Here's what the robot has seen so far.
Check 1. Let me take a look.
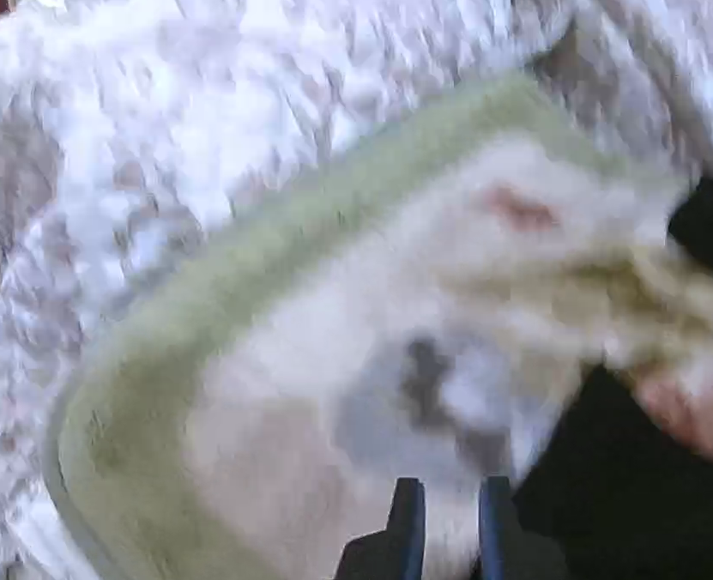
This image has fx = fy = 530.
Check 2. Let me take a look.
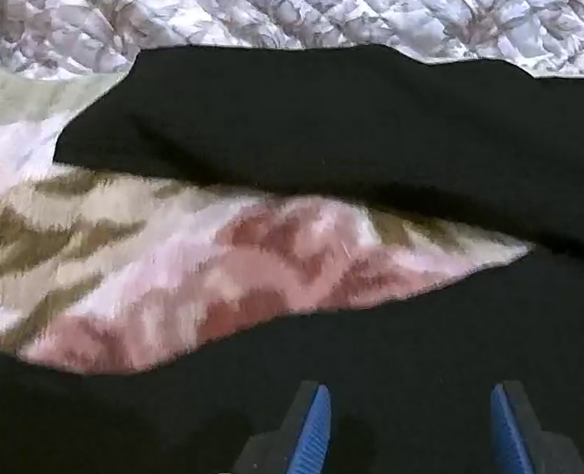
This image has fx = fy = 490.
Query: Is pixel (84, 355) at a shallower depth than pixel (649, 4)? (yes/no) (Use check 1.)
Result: yes
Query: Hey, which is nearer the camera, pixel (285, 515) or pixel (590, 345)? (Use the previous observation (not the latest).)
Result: pixel (285, 515)
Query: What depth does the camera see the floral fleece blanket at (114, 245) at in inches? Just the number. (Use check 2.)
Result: 10.1
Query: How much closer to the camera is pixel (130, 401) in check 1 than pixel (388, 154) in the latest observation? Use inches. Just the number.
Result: 1.8
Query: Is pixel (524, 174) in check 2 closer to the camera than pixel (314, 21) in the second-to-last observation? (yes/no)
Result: yes
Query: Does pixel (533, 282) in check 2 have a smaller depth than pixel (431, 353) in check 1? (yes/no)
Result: yes
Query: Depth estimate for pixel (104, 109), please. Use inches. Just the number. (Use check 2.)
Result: 11.2
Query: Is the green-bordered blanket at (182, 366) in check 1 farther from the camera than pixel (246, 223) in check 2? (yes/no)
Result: no
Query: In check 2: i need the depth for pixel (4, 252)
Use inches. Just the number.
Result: 9.0
